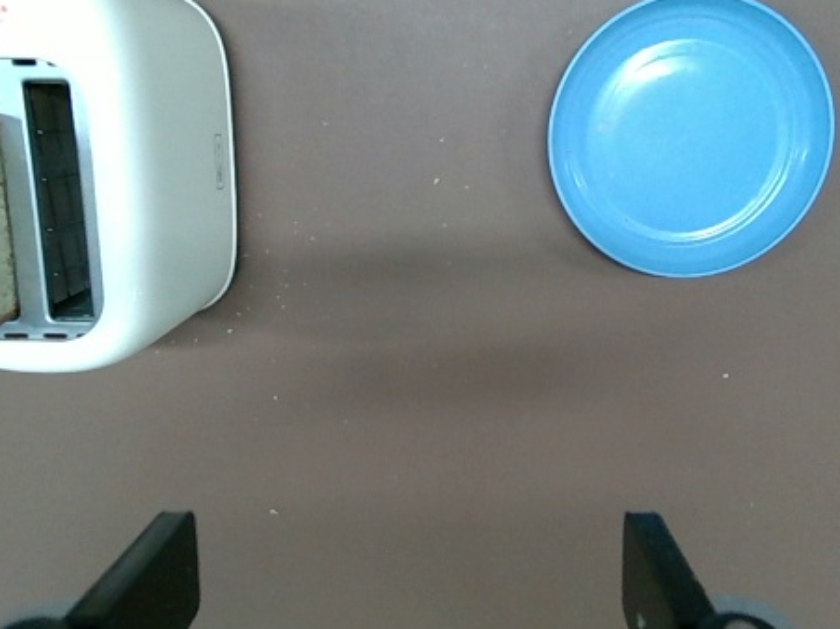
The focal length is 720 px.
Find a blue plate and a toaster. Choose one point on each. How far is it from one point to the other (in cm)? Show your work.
Blue plate: pixel (690, 129), depth ≈ 51.7 cm
Toaster: pixel (99, 67), depth ≈ 36.7 cm
Offset across the image ≈ 34.9 cm
Depth offset = 51.7 - 36.7 = 15.0 cm
Straight-line distance = sqrt(offset across the image^2 + depth offset^2) = sqrt(34.9^2 + 15.0^2) = 38.0 cm
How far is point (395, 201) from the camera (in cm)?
53.9
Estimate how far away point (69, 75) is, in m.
0.367
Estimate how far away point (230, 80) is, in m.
0.522
